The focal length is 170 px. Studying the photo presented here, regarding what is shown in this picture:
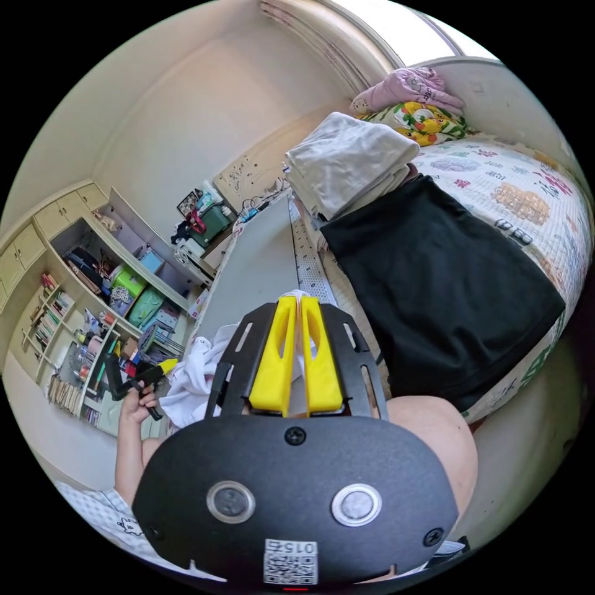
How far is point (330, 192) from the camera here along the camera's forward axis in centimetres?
69.1

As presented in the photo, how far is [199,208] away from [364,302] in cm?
446.9

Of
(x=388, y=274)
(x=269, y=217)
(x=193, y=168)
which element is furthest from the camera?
(x=193, y=168)

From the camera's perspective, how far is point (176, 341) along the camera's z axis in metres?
3.91

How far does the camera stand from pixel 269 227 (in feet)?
5.87

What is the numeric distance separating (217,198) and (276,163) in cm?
167.4

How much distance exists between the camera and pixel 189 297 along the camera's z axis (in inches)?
194.19

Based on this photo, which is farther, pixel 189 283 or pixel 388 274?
pixel 189 283

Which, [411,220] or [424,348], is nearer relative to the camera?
[424,348]

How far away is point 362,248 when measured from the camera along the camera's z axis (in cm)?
63.9

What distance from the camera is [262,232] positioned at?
6.067ft

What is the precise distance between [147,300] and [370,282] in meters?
5.32

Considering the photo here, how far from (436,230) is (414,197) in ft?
0.71

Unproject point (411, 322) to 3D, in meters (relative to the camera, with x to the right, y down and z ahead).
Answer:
(0.283, 0.048, 0.393)

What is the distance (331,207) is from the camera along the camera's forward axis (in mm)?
704

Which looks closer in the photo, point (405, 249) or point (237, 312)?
point (405, 249)

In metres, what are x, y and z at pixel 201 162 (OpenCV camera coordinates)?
(-2.472, -3.527, 3.139)

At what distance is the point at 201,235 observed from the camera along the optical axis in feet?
12.44

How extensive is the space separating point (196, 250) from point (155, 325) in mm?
2043

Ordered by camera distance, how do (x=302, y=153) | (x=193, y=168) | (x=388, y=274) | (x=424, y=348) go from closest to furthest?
(x=424, y=348) < (x=388, y=274) < (x=302, y=153) < (x=193, y=168)

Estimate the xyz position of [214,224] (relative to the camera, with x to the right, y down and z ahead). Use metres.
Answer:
(-2.051, -1.904, 3.704)

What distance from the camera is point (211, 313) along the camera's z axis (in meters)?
1.28

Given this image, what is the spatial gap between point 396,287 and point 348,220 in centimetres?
36.2
